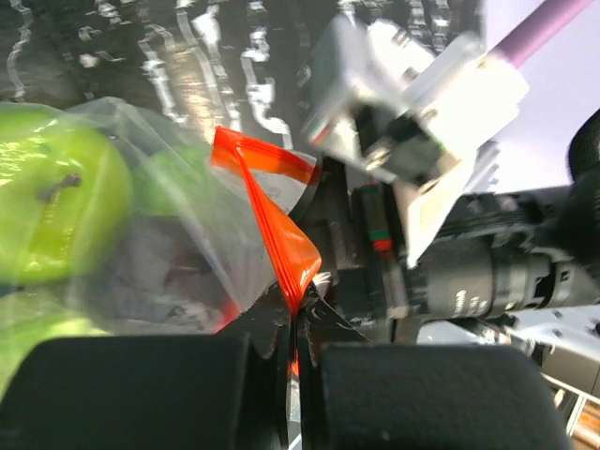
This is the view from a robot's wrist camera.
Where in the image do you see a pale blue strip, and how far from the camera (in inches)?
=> This photo doesn't show any pale blue strip.
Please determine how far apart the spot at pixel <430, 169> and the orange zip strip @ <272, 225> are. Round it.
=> around 2 inches
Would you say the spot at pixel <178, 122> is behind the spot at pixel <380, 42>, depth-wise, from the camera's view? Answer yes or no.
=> yes
